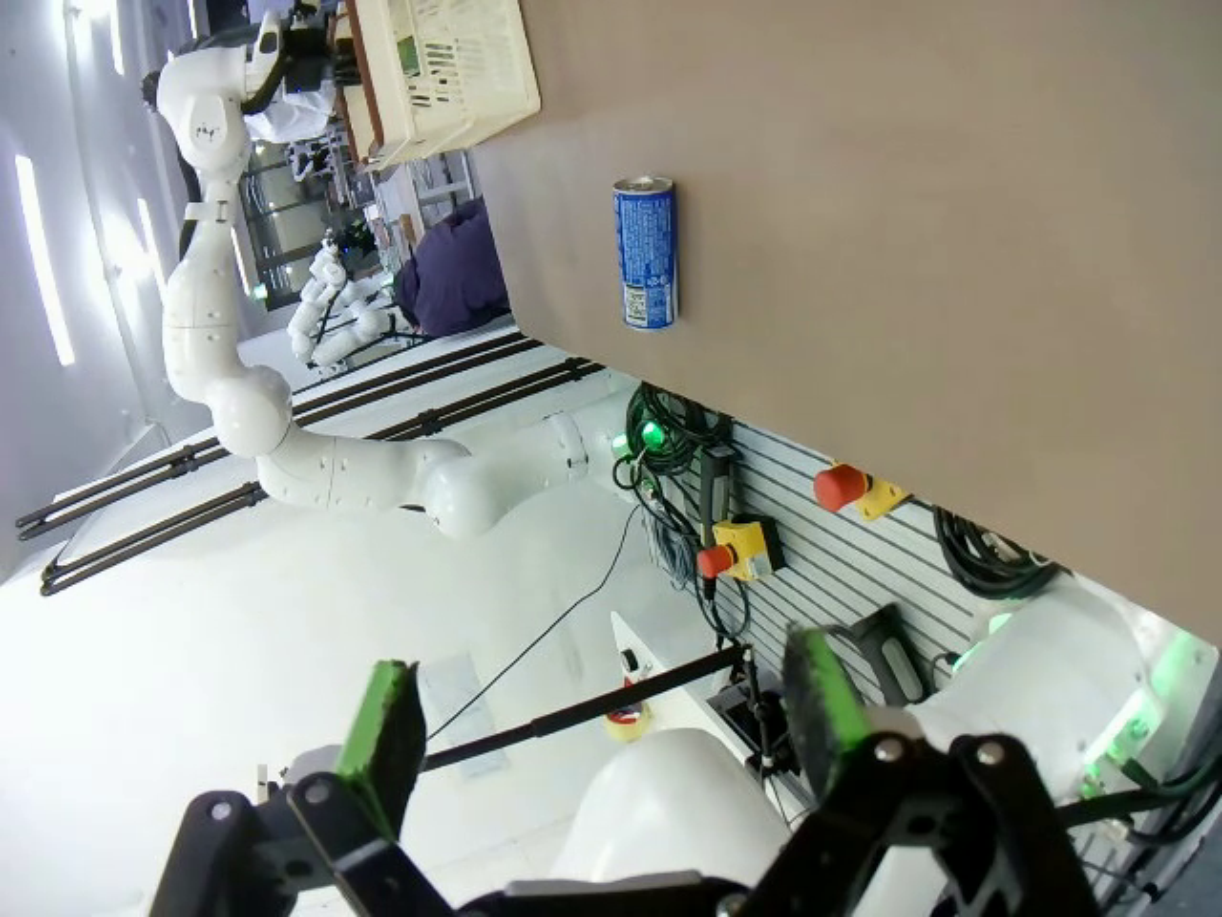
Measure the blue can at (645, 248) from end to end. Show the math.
True span ~ 14.1 cm
Edges: (645, 176), (645, 329)
Apparent span = 329 - 176 = 153 px
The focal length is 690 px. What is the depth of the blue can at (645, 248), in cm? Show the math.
Depth = focal length * true span / apparent span = 690 * 14.1 / 153 = 63.6 cm
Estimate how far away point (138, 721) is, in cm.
147.0
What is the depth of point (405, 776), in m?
0.123
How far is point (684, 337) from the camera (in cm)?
65.1
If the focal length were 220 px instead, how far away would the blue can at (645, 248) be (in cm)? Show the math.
Depth = focal length * true span / apparent span = 220 * 14.1 / 153 = 20.3 cm
